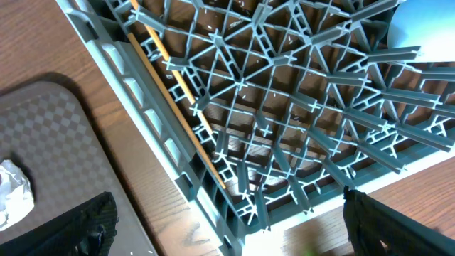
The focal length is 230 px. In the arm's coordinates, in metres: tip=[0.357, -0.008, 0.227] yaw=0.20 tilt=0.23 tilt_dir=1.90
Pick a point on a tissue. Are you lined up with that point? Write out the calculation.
Tissue: at (16, 195)
Where the gripper would land: (231, 119)
Error right in the image ≈ -0.313 m
Error up in the image ≈ -0.114 m
Image right, in the arm's axes = (cos(yaw), sin(yaw)) = (cos(0.20), sin(0.20)) = (0.980, 0.199)
Image up, in the arm's axes = (-sin(yaw), cos(yaw)) = (-0.199, 0.980)
Move = error right × image right + error up × image up = -0.313 × (0.980, 0.199) + (-0.114) × (-0.199, 0.980) = (-0.284, -0.174) m
Goal = tip + move = (0.357, -0.008) + (-0.284, -0.174) = (0.073, -0.182) m
Distance to move = √((-0.284)² + (-0.174)²) = 0.333 m
Lined up (within 0.02 m)? 0.333 ≥ 0.02, so no
